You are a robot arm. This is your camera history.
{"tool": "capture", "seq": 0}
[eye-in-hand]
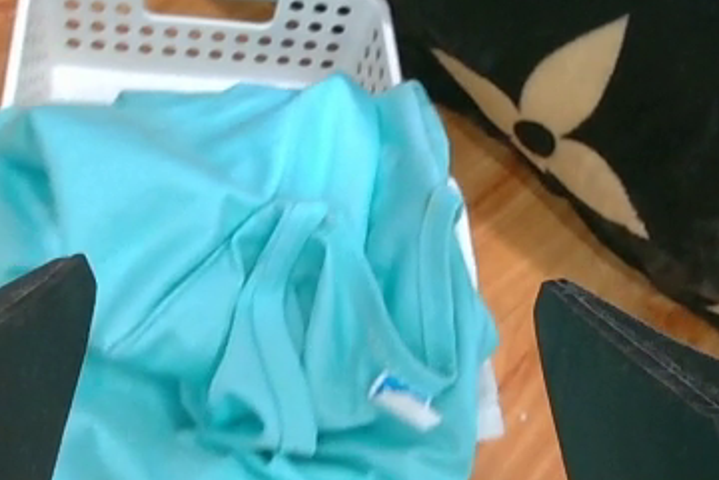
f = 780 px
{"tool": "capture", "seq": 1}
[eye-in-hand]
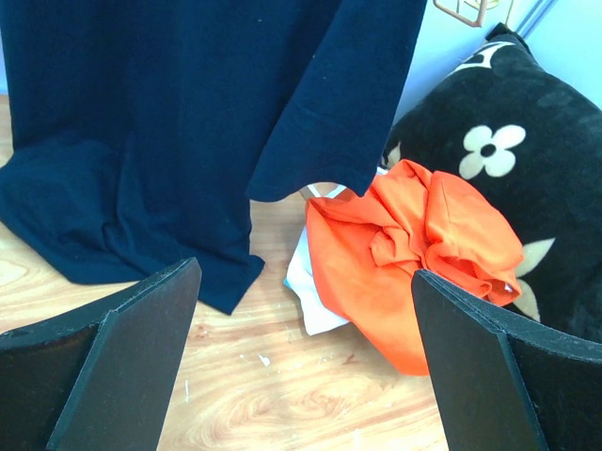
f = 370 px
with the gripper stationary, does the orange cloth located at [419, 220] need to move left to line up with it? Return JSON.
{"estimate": true}

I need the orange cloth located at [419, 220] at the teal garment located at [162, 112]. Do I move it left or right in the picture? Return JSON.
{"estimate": "left"}

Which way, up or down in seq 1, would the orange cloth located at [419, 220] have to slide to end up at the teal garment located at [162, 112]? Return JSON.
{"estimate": "up"}

